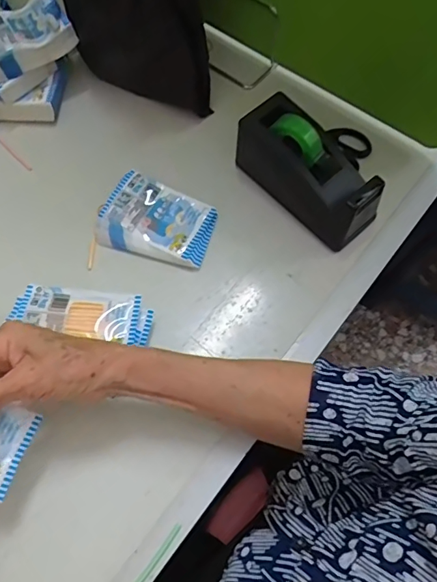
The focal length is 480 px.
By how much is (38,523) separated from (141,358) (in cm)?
17.3

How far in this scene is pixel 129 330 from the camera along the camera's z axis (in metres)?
0.426

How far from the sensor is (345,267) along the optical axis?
0.489m

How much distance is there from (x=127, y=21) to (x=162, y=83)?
0.232 ft

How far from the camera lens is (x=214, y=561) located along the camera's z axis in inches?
21.99

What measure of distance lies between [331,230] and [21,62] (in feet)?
1.207

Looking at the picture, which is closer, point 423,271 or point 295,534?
point 295,534

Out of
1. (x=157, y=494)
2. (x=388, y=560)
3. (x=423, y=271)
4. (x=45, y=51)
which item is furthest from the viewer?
(x=423, y=271)

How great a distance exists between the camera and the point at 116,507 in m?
0.397

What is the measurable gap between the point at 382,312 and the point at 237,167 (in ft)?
2.426

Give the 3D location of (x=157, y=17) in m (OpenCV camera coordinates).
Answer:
(-0.057, -0.258, 0.454)

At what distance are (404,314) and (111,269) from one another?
2.765ft

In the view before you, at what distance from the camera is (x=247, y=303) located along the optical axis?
18.30 inches

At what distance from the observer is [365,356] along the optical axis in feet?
3.653

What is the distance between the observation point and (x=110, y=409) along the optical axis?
0.419m

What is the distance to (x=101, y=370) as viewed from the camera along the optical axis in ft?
1.128

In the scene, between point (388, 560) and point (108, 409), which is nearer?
point (388, 560)

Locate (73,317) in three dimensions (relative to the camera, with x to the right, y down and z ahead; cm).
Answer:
(-12.8, 2.3, 42.3)

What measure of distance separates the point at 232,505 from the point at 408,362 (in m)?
0.620

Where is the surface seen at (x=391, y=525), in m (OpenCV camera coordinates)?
(0.118, 0.160, 0.329)

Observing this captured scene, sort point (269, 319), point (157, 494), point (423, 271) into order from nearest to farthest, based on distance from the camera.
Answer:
point (157, 494)
point (269, 319)
point (423, 271)

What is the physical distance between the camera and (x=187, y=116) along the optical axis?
54.3cm

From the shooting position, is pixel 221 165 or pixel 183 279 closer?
pixel 183 279
